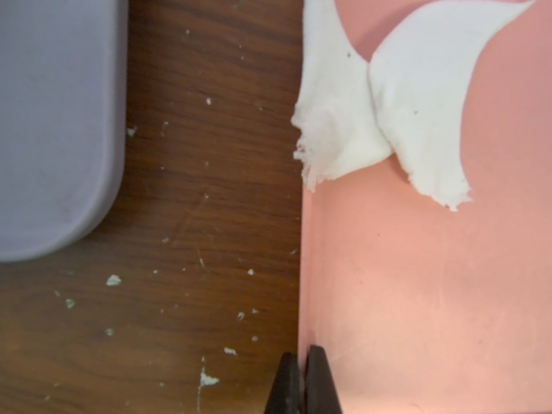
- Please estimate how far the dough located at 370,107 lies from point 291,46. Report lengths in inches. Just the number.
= 1.4
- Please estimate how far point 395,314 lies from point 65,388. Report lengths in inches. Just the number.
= 5.5
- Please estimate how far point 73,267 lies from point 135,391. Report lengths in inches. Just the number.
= 2.1
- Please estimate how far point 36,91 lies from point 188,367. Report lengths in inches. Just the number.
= 4.2
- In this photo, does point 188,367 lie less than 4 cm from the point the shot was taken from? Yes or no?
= No.
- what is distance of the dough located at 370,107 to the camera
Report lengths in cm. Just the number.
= 8.7
